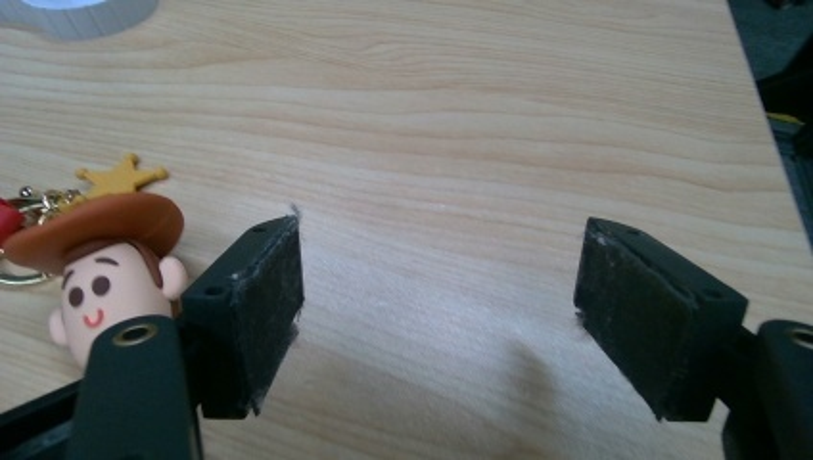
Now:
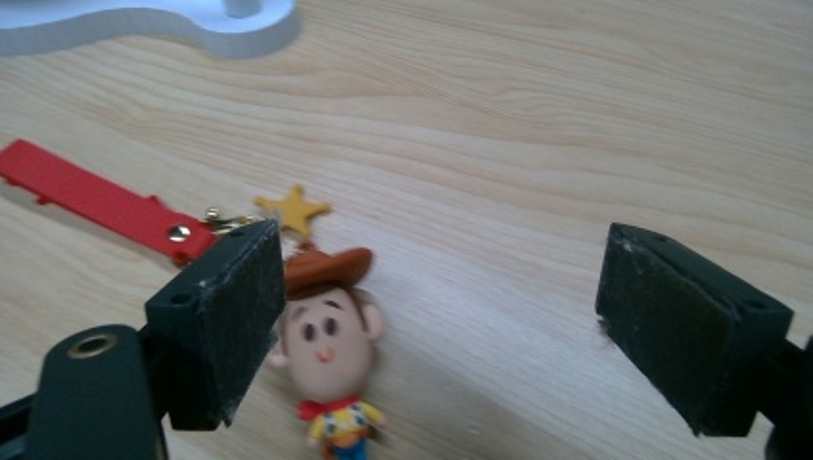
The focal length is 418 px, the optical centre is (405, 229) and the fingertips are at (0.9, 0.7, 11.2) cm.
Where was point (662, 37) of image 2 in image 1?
out of view
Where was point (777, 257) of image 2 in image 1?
[644, 172]
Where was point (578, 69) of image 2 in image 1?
[448, 20]
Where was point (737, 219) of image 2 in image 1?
[605, 140]
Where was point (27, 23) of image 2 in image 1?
out of view
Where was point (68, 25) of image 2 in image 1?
out of view
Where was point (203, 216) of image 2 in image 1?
[14, 196]
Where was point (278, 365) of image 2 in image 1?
[58, 336]
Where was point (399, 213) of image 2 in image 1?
[245, 171]
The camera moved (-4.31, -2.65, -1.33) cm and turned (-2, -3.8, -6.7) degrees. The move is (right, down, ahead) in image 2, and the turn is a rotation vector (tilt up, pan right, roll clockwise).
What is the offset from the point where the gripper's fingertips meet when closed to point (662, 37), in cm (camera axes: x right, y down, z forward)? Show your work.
In image 1: out of view, so can't triangulate
Estimated depth ~ 24.5 cm
Right of the camera ~ 15.2 cm
Down from the camera ~ -11.4 cm
From the fingertips = (right, down, depth) - fingertips = (15.2, -11.4, 24.5) - (0.9, 0.7, 11.2) = (14.3, -12.1, 13.3) cm
Is that point where the fingertips would close? no
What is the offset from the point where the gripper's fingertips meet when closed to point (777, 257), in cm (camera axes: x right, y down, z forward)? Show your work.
In image 1: (644, 172)
Lens distortion: small
With the camera's turn undone = (644, 172) rotated by (2, 3.8, 6.7) degrees = (690, 186)
Disparity in x = 690 - 777 = -87 px
Pixels from centre = 690 - 405 = 285 px
Depth = (focal length * move right - pixels from centre * move ahead) / disparity = (418 * (-4.31) - 285 * (-1.33)) / (-87) = (-1801.58 - (-379.05)) / (-87) = -1422.53 / (-87) = 16.4 cm
Right of the camera = (x - centre x) * depth / focal length = (777 - 405) * 16.4 / 418 = 14.6 cm
Down from the camera = (y - centre y) * depth / focal length = (257 - 229) * 16.4 / 418 = 1.1 cm
From the fingertips = (right, down, depth) - fingertips = (14.6, 1.1, 16.4) - (0.9, 0.7, 11.2) = (13.7, 0.4, 5.2) cm
Is that point where the fingertips would close? no
